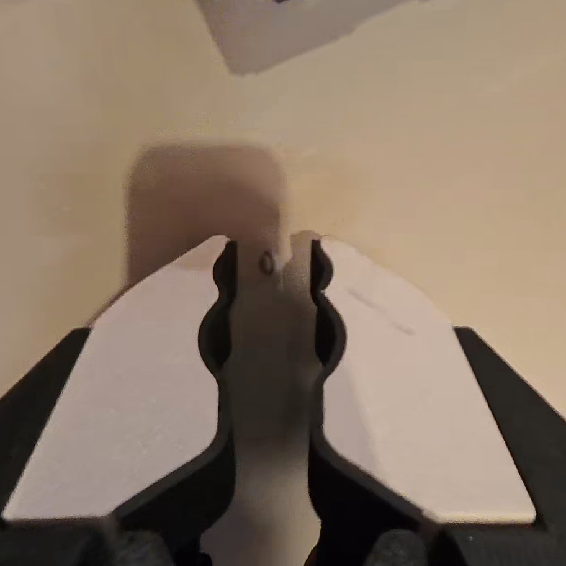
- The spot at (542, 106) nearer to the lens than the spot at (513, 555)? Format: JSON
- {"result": false}
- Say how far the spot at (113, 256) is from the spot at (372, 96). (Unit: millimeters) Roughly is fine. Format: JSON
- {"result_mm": 99}
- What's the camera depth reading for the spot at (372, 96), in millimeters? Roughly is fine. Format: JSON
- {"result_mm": 165}
